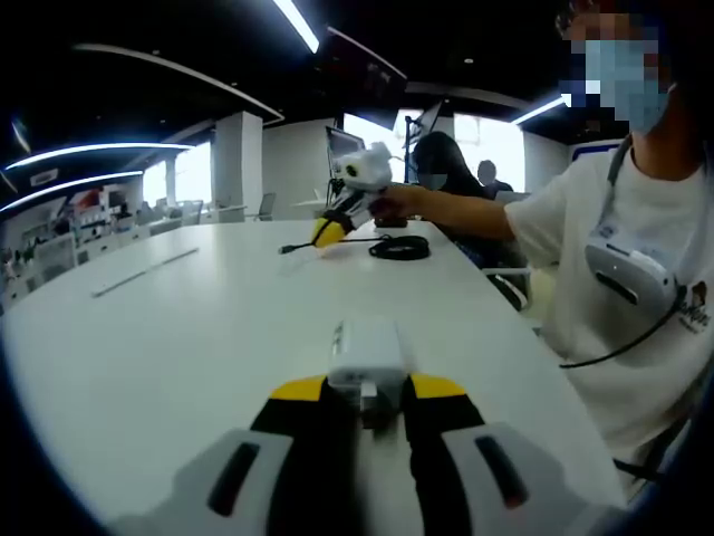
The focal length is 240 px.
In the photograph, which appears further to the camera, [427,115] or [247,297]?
[427,115]

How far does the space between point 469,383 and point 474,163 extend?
513.0 centimetres

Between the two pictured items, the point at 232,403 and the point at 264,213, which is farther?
the point at 264,213

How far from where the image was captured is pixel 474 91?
305.1 cm

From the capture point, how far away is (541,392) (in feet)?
0.32

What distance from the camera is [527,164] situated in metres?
3.95

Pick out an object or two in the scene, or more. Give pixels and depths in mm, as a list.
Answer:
- tabletop (167,335): 152 mm
- charger adapter (368,355): 111 mm

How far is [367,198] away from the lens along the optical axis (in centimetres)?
38.3

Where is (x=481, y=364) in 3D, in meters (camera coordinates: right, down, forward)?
(0.079, 0.064, 0.133)

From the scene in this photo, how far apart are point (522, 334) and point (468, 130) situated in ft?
17.19

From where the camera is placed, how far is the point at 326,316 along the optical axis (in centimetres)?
20.2

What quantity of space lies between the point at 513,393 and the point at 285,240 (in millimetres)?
514

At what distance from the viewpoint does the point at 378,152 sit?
1.151 ft

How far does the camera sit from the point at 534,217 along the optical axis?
0.33 metres

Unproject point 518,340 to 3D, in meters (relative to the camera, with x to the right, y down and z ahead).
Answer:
(0.125, 0.057, 0.153)

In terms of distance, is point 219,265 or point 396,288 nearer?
point 396,288

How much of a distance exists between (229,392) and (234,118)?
493.5cm

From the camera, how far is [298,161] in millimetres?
4414
